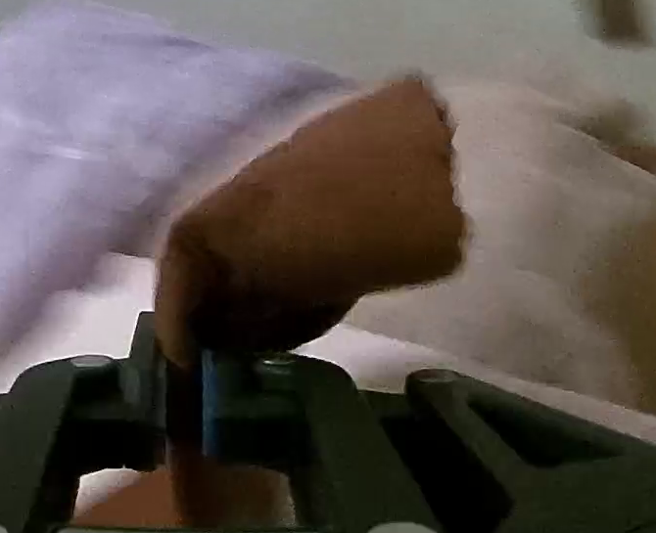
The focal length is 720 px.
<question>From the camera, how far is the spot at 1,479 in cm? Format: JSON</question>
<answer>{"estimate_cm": 6.5}</answer>
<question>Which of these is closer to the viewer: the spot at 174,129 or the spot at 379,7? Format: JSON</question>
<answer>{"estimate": "spot at 174,129"}</answer>
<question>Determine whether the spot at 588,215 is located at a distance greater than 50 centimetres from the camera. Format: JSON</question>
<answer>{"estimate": false}</answer>
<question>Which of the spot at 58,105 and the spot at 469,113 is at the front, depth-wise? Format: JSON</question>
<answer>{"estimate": "spot at 469,113"}</answer>
